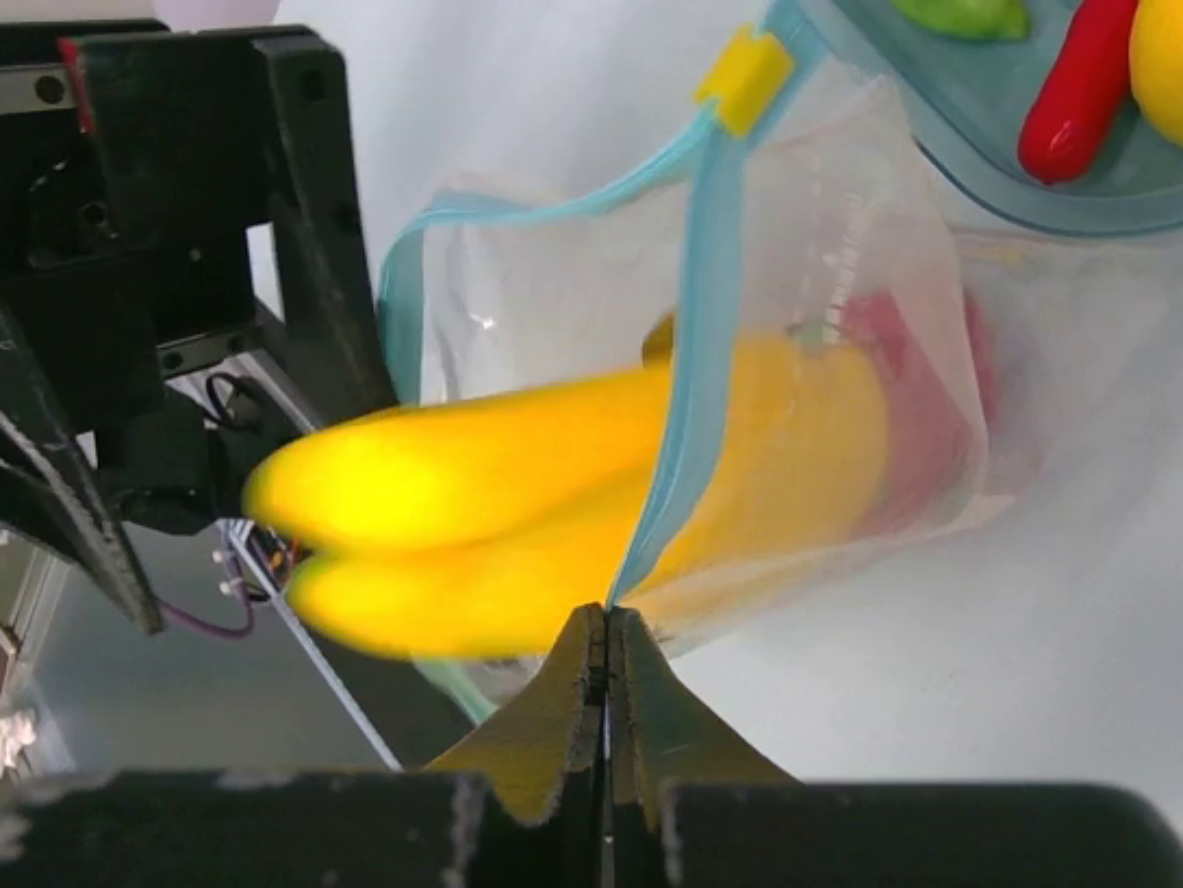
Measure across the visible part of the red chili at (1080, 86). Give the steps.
True size: about 2.8 cm
Edges: (1051, 73), (1120, 105)
Size in pixels = sqrt((1120 - 1051)^2 + (105 - 73)^2) = 76 px
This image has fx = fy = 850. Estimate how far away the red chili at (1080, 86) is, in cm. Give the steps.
Depth = focal length * true size / size in pixels = 850 * 2.8 / 76 = 31.3 cm
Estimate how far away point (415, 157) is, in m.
0.571
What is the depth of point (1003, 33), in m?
0.349
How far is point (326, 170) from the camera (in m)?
0.226
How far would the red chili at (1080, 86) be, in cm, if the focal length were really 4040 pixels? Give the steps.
Depth = focal length * true size / size in pixels = 4040 * 2.8 / 76 = 148.8 cm
